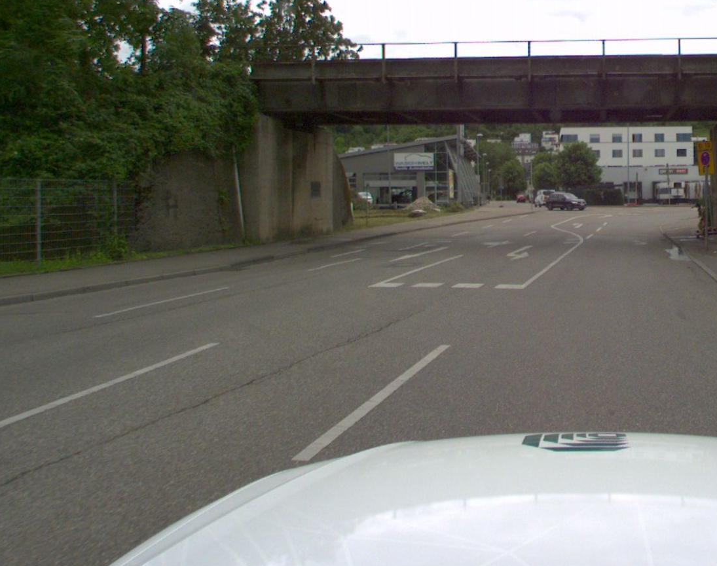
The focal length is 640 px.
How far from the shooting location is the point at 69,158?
19152 mm

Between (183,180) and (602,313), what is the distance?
619 inches

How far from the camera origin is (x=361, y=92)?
73.8 feet

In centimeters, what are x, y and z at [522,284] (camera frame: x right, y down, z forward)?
(290, 9, 1115)

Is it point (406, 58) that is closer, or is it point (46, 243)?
point (46, 243)

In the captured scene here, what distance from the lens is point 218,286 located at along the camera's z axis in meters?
14.2

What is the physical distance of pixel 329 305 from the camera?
32.9 ft

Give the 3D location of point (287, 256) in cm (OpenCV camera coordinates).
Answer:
(-187, -85, 2101)

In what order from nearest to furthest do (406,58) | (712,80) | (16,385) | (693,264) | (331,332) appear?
(16,385)
(331,332)
(693,264)
(712,80)
(406,58)

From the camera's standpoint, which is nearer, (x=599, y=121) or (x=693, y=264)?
(x=693, y=264)

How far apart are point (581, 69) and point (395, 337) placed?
620 inches

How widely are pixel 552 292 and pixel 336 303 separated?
333 cm

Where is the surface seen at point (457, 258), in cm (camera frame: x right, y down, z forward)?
(253, -55, 1631)

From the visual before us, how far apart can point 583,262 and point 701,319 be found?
742 centimetres

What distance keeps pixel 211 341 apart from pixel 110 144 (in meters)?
13.0

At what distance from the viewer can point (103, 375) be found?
6.95m

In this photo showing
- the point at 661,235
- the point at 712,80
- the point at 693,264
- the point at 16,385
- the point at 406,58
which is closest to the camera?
the point at 16,385

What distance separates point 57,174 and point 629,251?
15.1 metres

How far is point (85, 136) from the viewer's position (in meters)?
19.4

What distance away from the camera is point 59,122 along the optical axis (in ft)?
63.8

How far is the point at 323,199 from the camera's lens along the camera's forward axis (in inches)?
1100

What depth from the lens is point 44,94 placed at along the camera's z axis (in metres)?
19.2

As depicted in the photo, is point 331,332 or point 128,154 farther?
point 128,154
